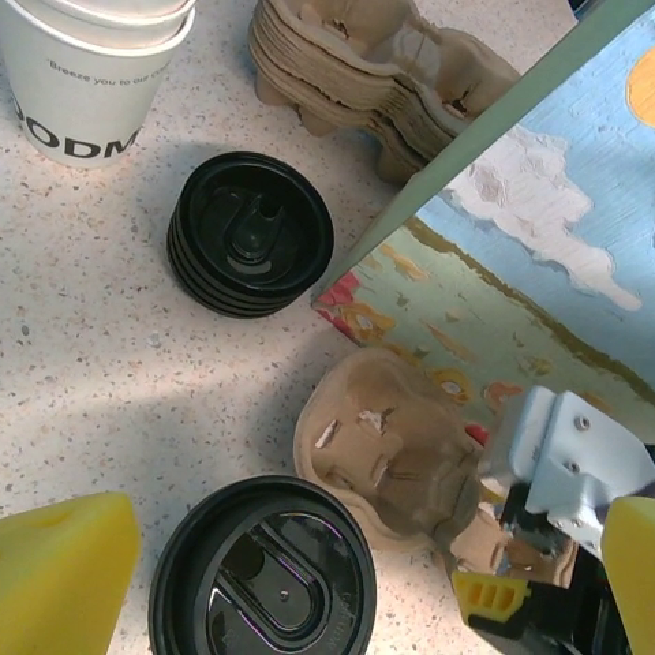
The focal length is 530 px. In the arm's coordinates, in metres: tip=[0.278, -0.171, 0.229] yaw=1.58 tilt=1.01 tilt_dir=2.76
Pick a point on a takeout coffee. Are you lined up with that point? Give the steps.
Takeout coffee: at (264, 566)
Spot straight below the gripper: (192, 542)
Gap right in the picture: about 0.025 m
Gap up in the picture: about -0.007 m
Picture right, in the arm's axes = (cos(yaw), sin(yaw)) = (cos(1.58), sin(1.58)) = (-0.009, 1.000)
Picture up, in the arm's axes = (-sin(yaw), cos(yaw)) = (-1.000, -0.009)
Move = gap right * picture right + gap up * picture up = 0.025 * (-0.009, 1.000) + (-0.007) * (-1.000, -0.009) = (0.007, 0.025) m
Target = tip + move = (0.278, -0.171) + (0.007, 0.025) = (0.285, -0.146) m
Distance to move = sqrt(0.007^2 + 0.025^2) = 0.026 m
Lined up (within 0.02 m)? 0.026 >= 0.02, so no
